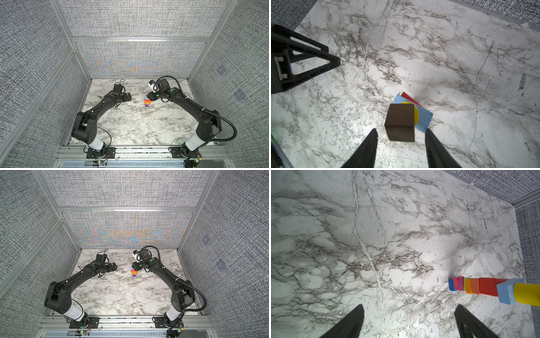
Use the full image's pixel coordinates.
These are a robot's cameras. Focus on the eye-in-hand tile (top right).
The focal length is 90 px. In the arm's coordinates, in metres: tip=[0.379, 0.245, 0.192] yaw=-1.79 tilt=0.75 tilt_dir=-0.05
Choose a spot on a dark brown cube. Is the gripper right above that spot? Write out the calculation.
Dark brown cube: pixel (400, 120)
Going straight down, the gripper lands at: (400, 134)
Error right in the image ~ 0.001 m
Error up in the image ~ 0.013 m
Image right, in the arm's axes = (cos(yaw), sin(yaw)) = (cos(-1.79), sin(-1.79)) = (-0.217, -0.976)
Image up, in the arm's axes = (-sin(yaw), cos(yaw)) = (0.976, -0.217)
Move = error right * image right + error up * image up = 0.001 * (-0.217, -0.976) + 0.013 * (0.976, -0.217) = (0.012, -0.004) m
Target = tip + move = (0.379, 0.245) + (0.012, -0.004) = (0.391, 0.241) m
Length of the move = sqrt(0.012**2 + (-0.004)**2) = 0.013 m
Lined up (within 0.02 m)? 0.013 < 0.02, so yes
